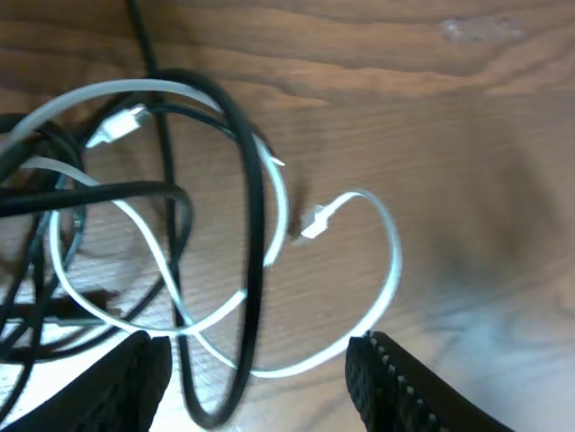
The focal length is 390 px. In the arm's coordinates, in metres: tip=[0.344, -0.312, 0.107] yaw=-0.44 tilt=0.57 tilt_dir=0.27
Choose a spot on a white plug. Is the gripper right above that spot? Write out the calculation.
White plug: pixel (126, 121)
Going straight down, the gripper lands at: (161, 264)
Gap right in the image: about -0.015 m
Gap up in the image: about 0.068 m
Image right, in the arm's axes = (cos(yaw), sin(yaw)) = (cos(-0.44), sin(-0.44)) = (0.905, -0.426)
Image up, in the arm's axes = (-sin(yaw), cos(yaw)) = (0.426, 0.905)
Move = gap right * image right + gap up * image up = -0.015 * (0.905, -0.426) + 0.068 * (0.426, 0.905) = (0.015, 0.068) m
New position = tip + move = (0.344, -0.312) + (0.015, 0.068) = (0.359, -0.244) m
Distance to move = sqrt(0.015^2 + 0.068^2) = 0.070 m
Lined up (within 0.02 m)? 0.070 >= 0.02, so no
